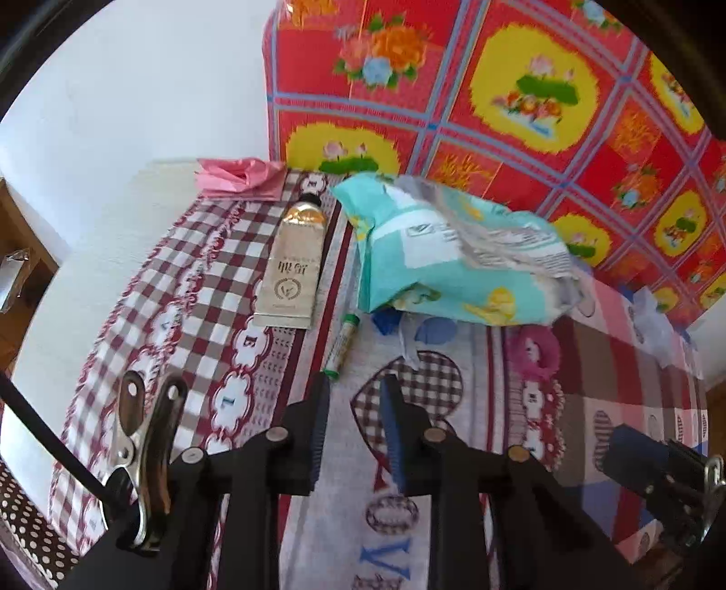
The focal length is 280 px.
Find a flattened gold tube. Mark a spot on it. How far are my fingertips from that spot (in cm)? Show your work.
Where the fingertips would meet: pixel (350, 382), depth: about 13.1 cm
Flattened gold tube: pixel (293, 268), depth: about 18.2 cm
Ahead = object depth - fingertip depth = 18.2 - 13.1 = 5.1 cm
Right of the fingertips: about -3.8 cm
Down from the fingertips: about -6.3 cm
Distance = sqrt(ahead^2 + right^2 + down^2) = sqrt(5.1^2 + (-3.8)^2 + (-6.3)^2) = 9.0 cm
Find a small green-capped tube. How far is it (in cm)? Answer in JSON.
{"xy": [343, 345], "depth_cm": 16.1}
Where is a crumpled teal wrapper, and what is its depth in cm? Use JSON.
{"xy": [454, 254], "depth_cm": 13.6}
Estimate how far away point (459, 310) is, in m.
0.14
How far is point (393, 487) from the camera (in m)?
0.13
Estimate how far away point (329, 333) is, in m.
0.17
